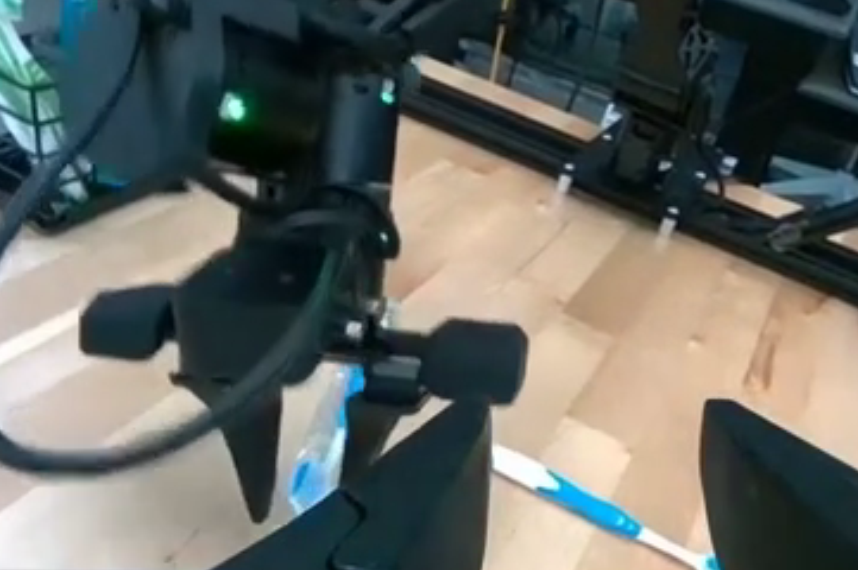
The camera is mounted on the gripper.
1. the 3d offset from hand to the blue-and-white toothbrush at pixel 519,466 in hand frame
Left by 1.3 centimeters / down by 18.4 centimeters / forward by 27.8 centimeters
